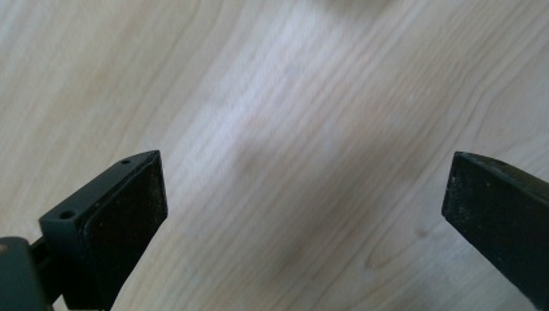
depth of the surface at (361,297) (inches): 4.8
the surface at (257,205) depth (inches): 5.0
the surface at (172,86) observed depth (inches): 5.0
the surface at (115,62) depth from viewpoint (inches): 5.2
the surface at (307,22) → the surface at (257,205) length (inches): 3.1
the surface at (361,297) ↔ the surface at (115,62) distance (inches): 6.1
line length the surface at (176,51) to the surface at (172,86) (inches): 0.6
the surface at (176,51) z distance from camera (inches): 4.9
